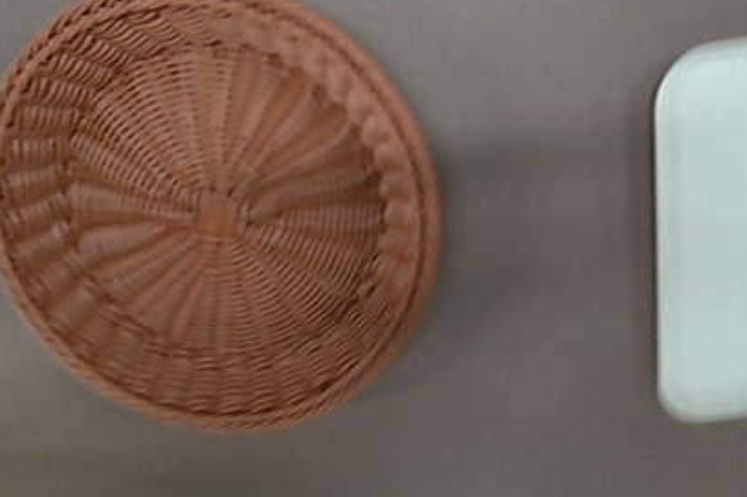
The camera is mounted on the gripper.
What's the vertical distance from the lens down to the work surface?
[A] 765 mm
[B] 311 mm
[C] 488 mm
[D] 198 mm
C
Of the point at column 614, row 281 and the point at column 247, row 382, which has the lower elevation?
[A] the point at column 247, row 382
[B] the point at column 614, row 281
B
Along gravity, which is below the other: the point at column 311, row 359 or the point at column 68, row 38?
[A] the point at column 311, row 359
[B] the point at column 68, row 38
A
